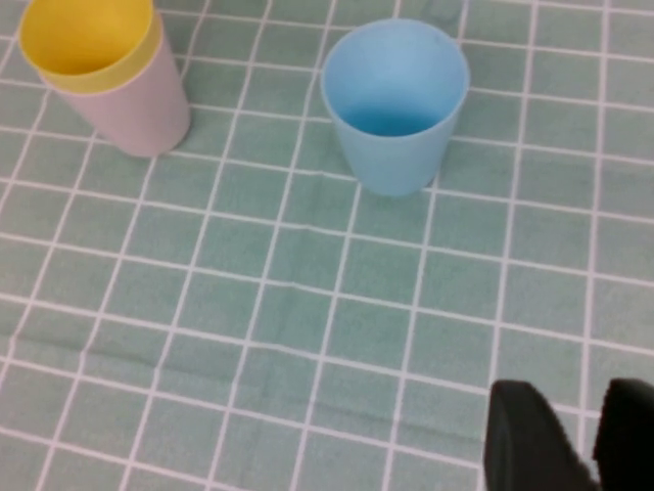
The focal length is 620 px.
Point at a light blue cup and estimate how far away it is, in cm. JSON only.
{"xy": [395, 77], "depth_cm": 37.3}
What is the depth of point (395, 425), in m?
0.349
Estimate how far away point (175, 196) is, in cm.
41.7
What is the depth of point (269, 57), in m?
0.449
